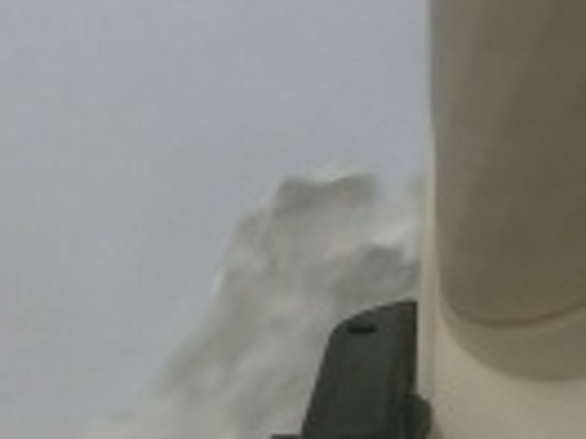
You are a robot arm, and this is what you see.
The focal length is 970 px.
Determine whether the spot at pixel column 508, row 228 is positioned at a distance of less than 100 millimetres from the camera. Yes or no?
yes
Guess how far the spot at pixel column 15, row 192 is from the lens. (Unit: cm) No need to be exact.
approximately 20 centimetres
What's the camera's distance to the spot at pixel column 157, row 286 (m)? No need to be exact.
approximately 0.19 metres
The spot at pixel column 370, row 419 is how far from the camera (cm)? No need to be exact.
approximately 8 centimetres
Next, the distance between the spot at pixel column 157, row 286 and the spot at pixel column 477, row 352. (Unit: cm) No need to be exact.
approximately 11 centimetres
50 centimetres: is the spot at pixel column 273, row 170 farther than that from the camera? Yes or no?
no
